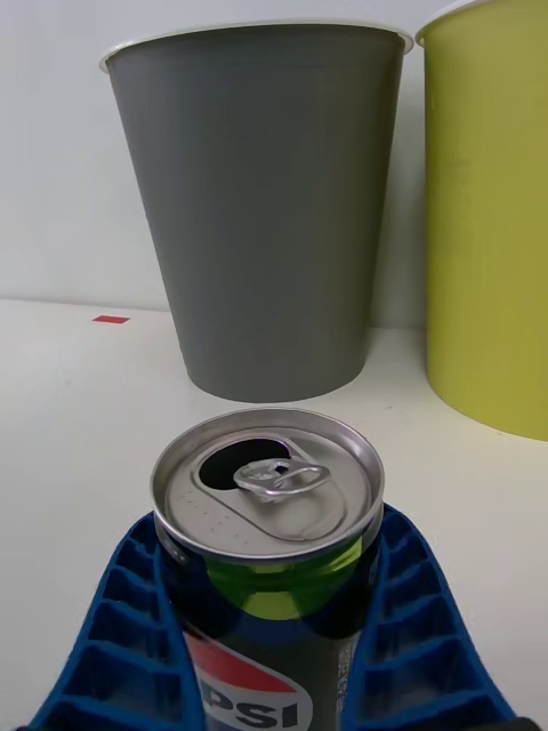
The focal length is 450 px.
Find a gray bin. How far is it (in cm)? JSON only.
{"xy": [263, 189], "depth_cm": 25.9}
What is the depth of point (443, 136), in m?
0.25
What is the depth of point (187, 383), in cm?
37.6
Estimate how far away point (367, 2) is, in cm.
35.8
